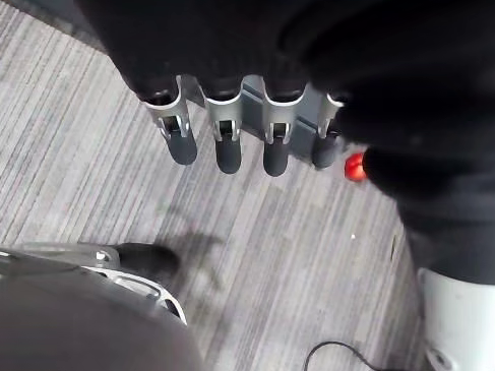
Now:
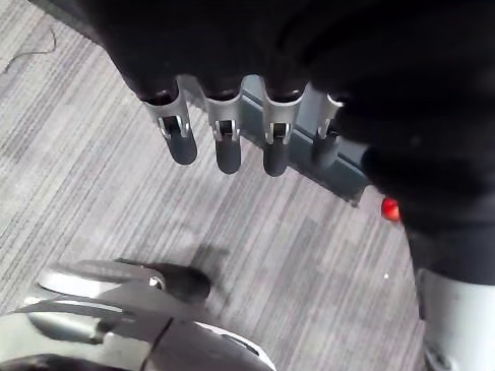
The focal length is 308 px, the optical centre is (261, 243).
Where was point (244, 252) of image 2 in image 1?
[210, 225]
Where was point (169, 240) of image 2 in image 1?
[129, 219]
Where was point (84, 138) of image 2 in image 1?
[23, 117]
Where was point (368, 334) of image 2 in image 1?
[339, 294]
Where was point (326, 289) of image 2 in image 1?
[295, 254]
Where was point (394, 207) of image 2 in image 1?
[357, 167]
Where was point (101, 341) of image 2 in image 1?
moved
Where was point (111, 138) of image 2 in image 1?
[52, 115]
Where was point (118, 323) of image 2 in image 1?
moved
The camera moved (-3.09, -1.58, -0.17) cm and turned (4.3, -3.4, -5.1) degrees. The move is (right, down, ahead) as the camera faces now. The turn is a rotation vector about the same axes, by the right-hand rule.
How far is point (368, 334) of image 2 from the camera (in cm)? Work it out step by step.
In image 1: (339, 294)
Lens distortion: small
Corrected for the turn = (339, 294) rotated by (-4.3, 3.4, 5.1) degrees = (354, 327)
Disparity in x = 354 - 368 = -14 px
Pixels from centre = 354 - 261 = 93 px
Depth = (focal length * move right - pixels from centre * move ahead) / disparity = (308 * (-3.09) - 93 * (-0.17)) / (-14) = (-951.72 - (-15.81)) / (-14) = -935.91 / (-14) = 66.9 cm
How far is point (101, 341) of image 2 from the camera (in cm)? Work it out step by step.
In image 1: it moved, so can't triangulate
Estimated depth: about 14.0 cm
